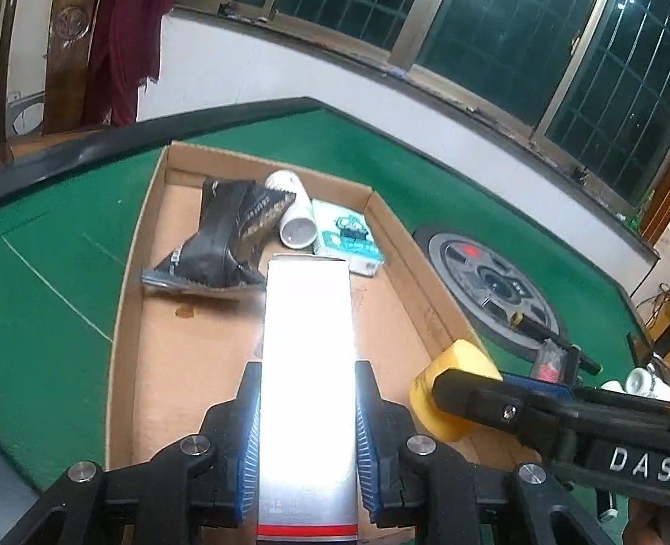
For the spot at pixel (111, 86) and the spot at pixel (335, 30), whose distance to the camera is larger? Answer in a sentence.
Measured from the camera, the farther of the spot at pixel (111, 86) and the spot at pixel (335, 30) is the spot at pixel (335, 30).
So how far away from us is the spot at pixel (217, 216) in this picture? Answer in a sentence.
Measured from the camera, the spot at pixel (217, 216) is 20.2 cm away.
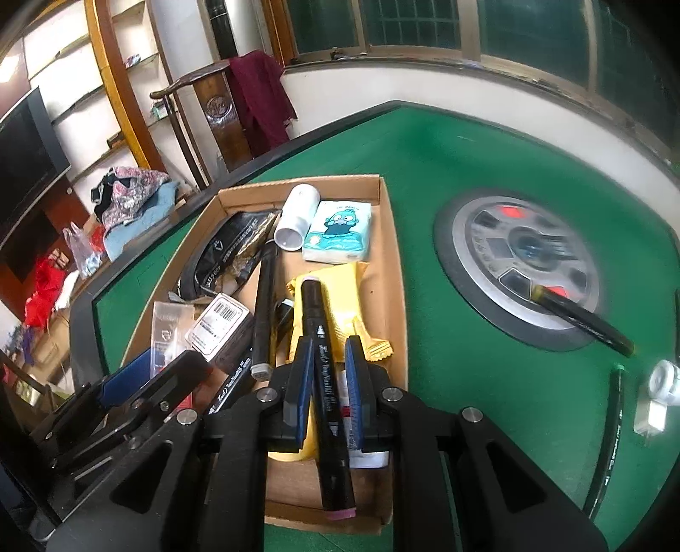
For the spot at pixel (120, 218) and the spot at pixel (377, 395), whose distance to the camera is larger? Answer in a sentence.
Measured from the camera, the farther of the spot at pixel (120, 218) and the spot at pixel (377, 395) is the spot at pixel (120, 218).
So how far away from us is the spot at pixel (273, 71) in this picture? Answer in a sentence.
Measured from the camera, the spot at pixel (273, 71) is 77.5 cm away.
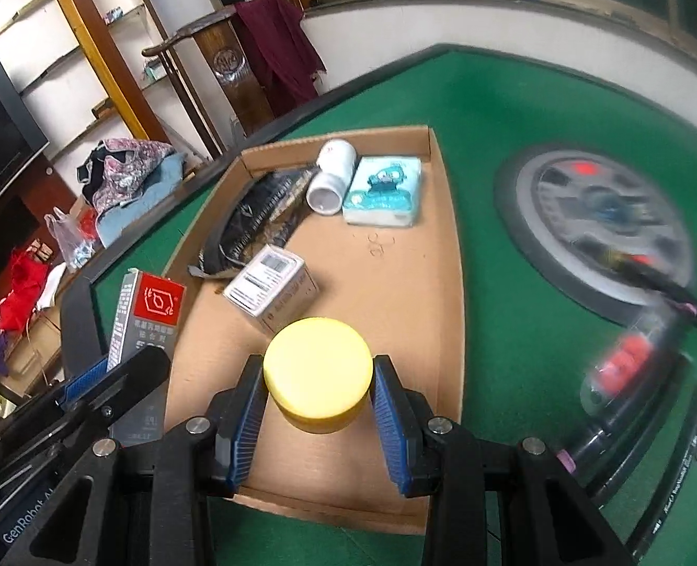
For the spot at pixel (185, 321) and the spot at pixel (190, 187), whose distance to the camera is larger? Answer in a sentence.
Measured from the camera, the farther of the spot at pixel (185, 321) and the spot at pixel (190, 187) is the spot at pixel (190, 187).
So how far away from us is the spot at pixel (255, 395) in this picture? Answer in a sentence.
Measured from the camera, the spot at pixel (255, 395) is 9.1 cm away.
